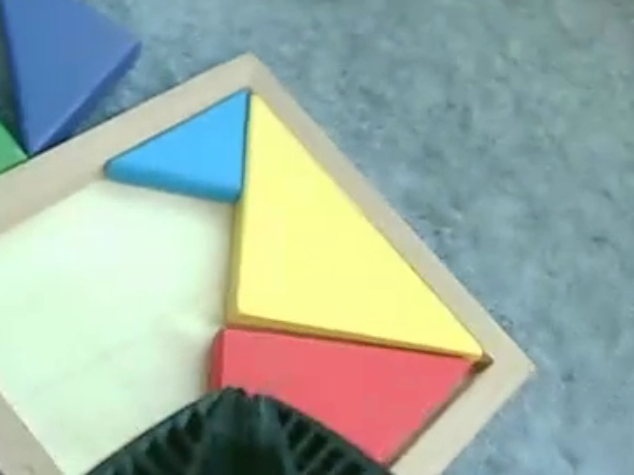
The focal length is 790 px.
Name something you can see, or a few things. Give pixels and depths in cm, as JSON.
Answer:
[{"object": "red triangle", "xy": [331, 393], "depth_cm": 18.7}]

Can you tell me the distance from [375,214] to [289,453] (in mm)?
117

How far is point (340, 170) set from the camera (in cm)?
22.1

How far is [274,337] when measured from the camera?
0.618 feet

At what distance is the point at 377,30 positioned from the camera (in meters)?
0.27

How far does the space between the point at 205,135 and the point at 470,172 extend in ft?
0.29

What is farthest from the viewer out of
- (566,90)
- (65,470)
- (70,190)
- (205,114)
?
(566,90)

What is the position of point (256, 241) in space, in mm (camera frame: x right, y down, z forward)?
(-15, 1, 199)

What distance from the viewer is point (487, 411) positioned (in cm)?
20.2

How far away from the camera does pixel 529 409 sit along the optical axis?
21.8 centimetres

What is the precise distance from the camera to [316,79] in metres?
0.24

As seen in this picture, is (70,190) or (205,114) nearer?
(70,190)

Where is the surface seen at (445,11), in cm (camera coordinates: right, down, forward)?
(4.5, -8.0, 28.3)

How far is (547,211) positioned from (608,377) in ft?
0.18

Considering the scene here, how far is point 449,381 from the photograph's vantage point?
202mm

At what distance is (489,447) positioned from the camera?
0.679 feet

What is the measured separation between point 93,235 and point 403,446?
0.298 ft

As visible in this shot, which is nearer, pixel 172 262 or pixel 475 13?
pixel 172 262
